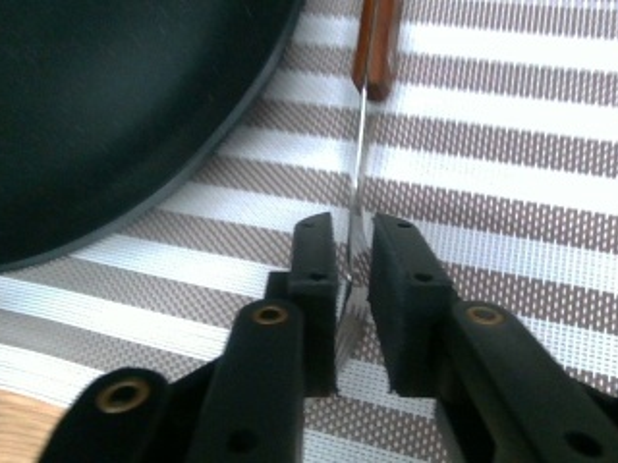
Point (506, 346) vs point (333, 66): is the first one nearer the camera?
yes

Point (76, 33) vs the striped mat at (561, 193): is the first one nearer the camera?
no

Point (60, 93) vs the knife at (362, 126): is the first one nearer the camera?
no

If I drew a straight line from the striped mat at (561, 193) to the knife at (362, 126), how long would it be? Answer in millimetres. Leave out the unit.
63

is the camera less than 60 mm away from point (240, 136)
no

